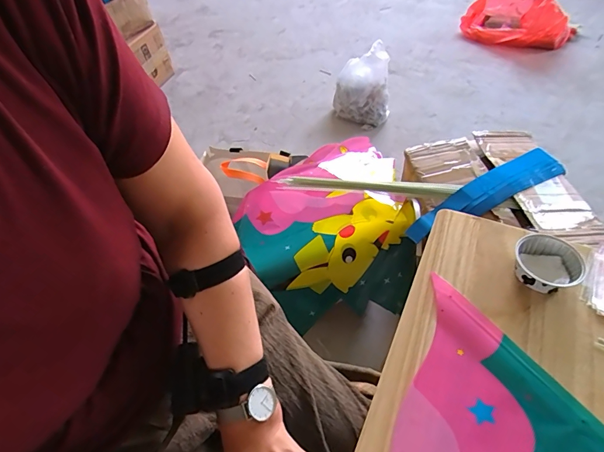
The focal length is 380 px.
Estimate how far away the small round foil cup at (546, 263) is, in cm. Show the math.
Endpoints: (514, 268), (586, 268)
Physical size: about 9.8 cm
Size in the image = 586 - 514 = 72 px
Depth = focal length * physical size / size in the image = 380 * 9.8 / 72 = 51.7 cm
